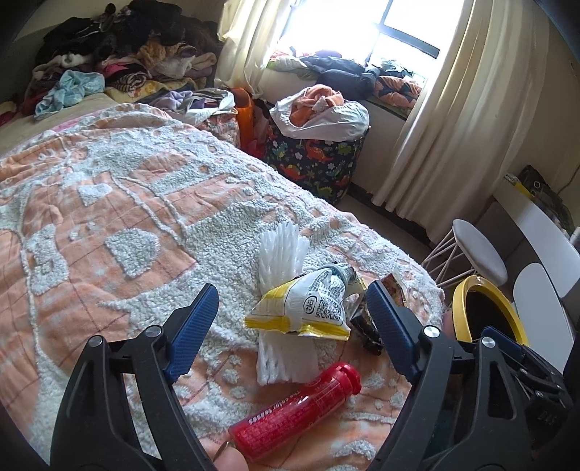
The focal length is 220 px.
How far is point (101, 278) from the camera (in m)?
0.13
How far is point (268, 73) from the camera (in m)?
1.33
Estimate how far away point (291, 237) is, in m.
0.20
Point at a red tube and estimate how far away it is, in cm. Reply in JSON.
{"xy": [303, 417], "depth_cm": 9.5}
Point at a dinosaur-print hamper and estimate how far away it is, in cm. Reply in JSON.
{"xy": [323, 167], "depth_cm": 104.4}
